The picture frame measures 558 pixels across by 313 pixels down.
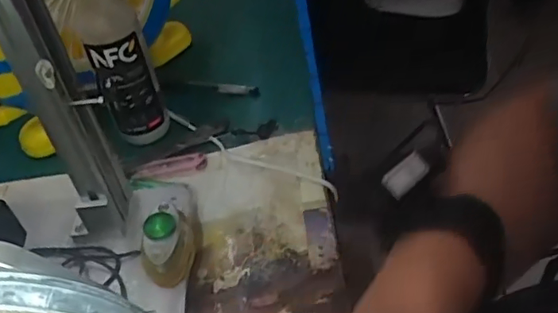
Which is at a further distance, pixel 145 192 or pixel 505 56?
pixel 505 56

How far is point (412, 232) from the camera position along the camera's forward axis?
13.41 inches

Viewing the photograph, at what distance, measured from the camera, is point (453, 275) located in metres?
0.306

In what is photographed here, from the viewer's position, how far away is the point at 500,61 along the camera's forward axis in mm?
975

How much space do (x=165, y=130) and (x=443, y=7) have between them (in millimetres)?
644

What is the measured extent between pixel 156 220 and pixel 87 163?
6.3cm

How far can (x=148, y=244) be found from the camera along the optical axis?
401 millimetres

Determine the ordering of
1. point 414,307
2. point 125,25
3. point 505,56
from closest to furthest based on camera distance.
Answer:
point 414,307 < point 125,25 < point 505,56

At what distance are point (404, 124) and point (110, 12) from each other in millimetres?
890

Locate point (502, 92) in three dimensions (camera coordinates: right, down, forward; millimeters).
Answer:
(405, -116, 1014)

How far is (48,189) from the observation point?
0.522 metres

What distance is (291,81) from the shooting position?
81.7 cm

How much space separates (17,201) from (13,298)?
346 millimetres

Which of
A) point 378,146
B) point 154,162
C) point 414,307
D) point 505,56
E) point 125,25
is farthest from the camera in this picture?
point 378,146

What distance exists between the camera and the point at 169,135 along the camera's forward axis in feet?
1.796

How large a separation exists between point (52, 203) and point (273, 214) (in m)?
0.203

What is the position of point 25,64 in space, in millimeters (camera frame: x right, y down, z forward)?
(-147, -53, 326)

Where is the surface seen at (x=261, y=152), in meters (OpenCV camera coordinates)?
(-0.016, -0.004, 0.503)

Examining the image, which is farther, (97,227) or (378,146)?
(378,146)

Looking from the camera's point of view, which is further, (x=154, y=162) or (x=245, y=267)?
(x=154, y=162)

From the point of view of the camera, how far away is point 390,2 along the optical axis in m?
0.926

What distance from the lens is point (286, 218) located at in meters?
0.462

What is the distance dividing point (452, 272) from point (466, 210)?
48 millimetres
